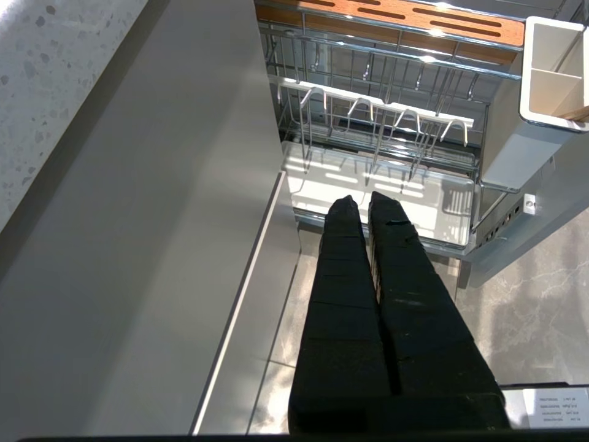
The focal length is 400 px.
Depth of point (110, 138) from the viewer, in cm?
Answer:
about 20.2 cm
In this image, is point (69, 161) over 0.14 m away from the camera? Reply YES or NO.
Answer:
YES
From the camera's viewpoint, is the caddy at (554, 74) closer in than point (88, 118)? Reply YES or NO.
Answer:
NO
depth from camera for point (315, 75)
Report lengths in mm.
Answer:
about 558 mm
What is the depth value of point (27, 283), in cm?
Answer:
about 17.0 cm
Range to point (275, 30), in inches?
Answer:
about 20.6 in
